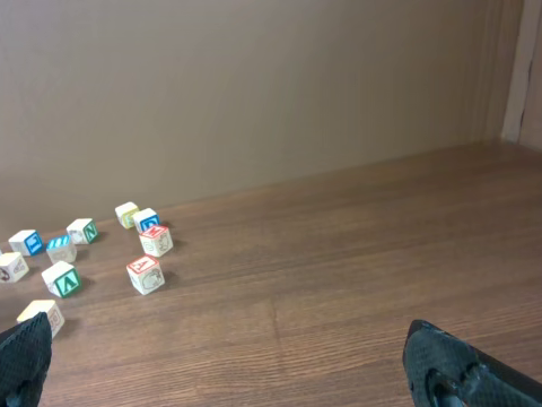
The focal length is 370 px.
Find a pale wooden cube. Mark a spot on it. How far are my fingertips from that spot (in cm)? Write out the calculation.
Where the fingertips would meet: at (227, 337), depth: about 9.5 cm
Pale wooden cube: at (9, 266), depth: about 49.9 cm
Ahead = object depth - fingertip depth = 49.9 - 9.5 = 40.4 cm
Right of the fingertips: about -30.0 cm
Down from the fingertips: about 5.3 cm
Total distance = sqrt(ahead^2 + right^2 + down^2) = sqrt(40.4^2 + (-30.0)^2 + 5.3^2) = 50.6 cm
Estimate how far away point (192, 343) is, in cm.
34.8
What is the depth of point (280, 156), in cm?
62.6
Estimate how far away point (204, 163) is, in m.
0.618
